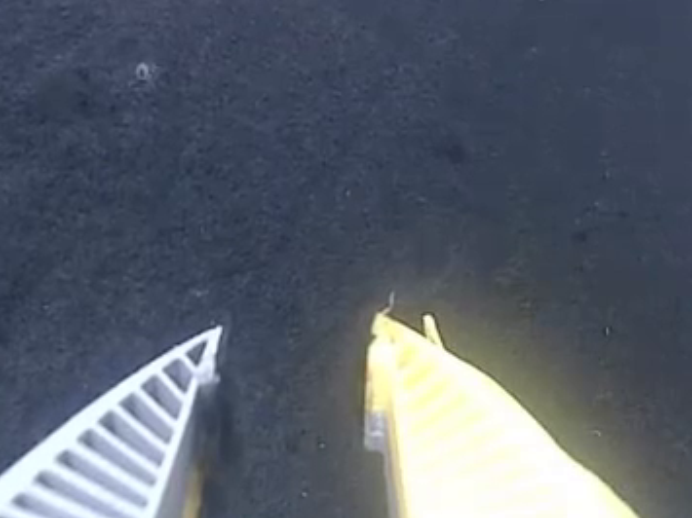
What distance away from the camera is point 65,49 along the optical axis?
0.978ft

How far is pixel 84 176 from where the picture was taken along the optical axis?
0.26 metres

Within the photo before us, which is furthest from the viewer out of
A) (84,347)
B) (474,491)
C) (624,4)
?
(624,4)

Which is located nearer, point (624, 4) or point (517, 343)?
point (517, 343)

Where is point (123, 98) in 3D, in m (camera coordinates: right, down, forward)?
(-0.074, -0.053, 0.288)

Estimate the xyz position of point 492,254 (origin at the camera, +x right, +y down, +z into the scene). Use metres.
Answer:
(0.046, -0.002, 0.283)

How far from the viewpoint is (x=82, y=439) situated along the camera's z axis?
3.90 inches

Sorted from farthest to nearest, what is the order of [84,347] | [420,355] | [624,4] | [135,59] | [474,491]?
[624,4]
[135,59]
[84,347]
[420,355]
[474,491]

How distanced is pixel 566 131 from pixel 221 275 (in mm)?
151

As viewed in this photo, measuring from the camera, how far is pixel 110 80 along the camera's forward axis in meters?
0.29

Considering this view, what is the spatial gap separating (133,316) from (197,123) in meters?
0.08

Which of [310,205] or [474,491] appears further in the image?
[310,205]

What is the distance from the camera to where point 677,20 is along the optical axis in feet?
1.31

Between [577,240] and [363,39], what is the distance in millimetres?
114

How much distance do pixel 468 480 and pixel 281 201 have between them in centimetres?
18.6

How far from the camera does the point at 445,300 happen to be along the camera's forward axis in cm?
26.7

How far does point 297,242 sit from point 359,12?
0.13 metres

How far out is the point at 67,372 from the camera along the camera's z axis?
223 millimetres

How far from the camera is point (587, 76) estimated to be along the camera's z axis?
35.7 centimetres

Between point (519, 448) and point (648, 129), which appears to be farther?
point (648, 129)

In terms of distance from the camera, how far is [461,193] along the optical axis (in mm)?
297

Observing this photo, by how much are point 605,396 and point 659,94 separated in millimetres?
156

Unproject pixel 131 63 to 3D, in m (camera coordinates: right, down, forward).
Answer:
(-0.074, -0.068, 0.301)
